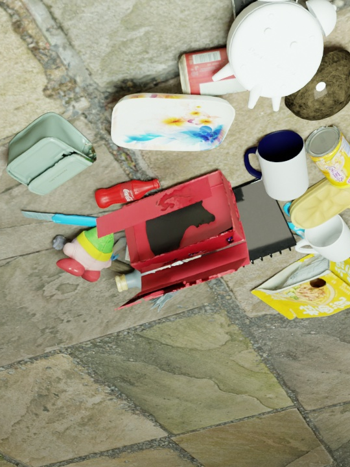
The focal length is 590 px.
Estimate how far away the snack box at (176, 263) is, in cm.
118.2
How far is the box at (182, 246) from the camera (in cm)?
103.1
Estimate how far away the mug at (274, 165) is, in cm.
104.5
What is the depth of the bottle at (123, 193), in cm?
108.9
